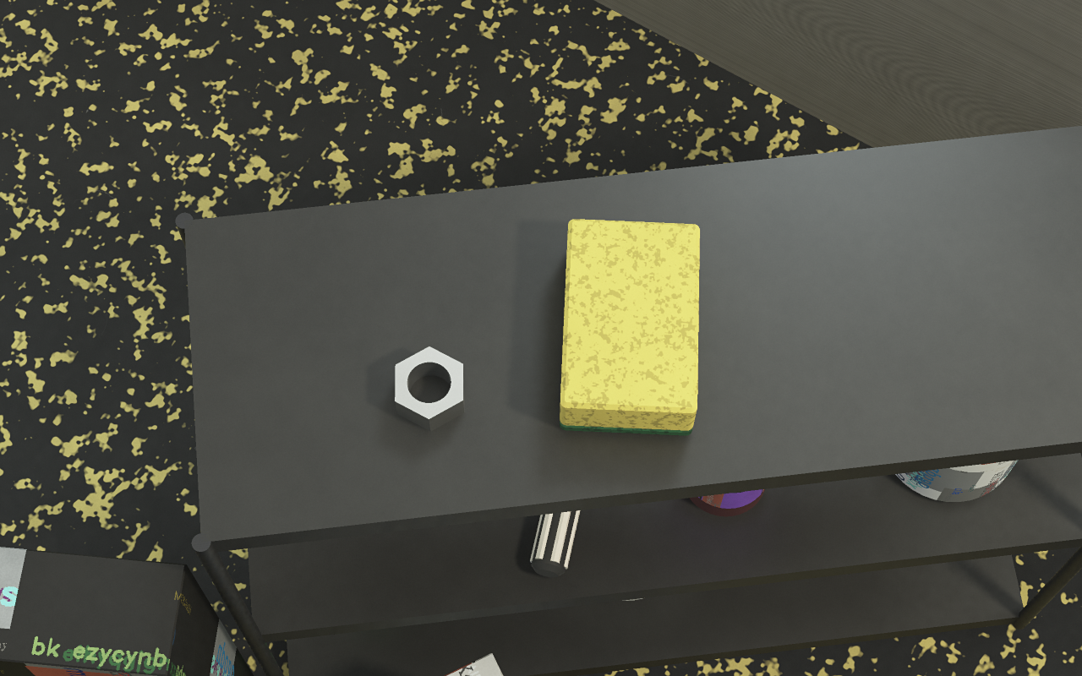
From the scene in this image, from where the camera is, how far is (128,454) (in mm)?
1281

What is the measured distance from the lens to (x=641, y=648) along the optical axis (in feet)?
3.976

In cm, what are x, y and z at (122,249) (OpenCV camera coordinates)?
(-29.9, -6.3, 134.1)

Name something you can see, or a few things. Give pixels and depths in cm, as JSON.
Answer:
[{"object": "sponge", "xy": [631, 328], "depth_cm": 87.9}]

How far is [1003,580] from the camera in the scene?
123.1 centimetres

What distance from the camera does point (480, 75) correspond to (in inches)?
55.07

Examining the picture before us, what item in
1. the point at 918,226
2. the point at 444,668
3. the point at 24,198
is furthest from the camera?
the point at 24,198

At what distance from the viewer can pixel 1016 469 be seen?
1074mm

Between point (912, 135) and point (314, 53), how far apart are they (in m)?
0.445

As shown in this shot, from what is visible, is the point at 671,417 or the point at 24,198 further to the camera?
the point at 24,198

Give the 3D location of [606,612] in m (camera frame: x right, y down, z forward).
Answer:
(0.043, 0.178, 1.221)

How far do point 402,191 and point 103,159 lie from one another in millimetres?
221

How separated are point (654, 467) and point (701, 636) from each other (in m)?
0.357

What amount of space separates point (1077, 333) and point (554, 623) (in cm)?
43.7

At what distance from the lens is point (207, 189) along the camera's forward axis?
4.463 feet

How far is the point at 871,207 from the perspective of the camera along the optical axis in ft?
3.090

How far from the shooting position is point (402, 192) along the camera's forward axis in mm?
1360

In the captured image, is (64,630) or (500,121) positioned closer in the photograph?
(64,630)
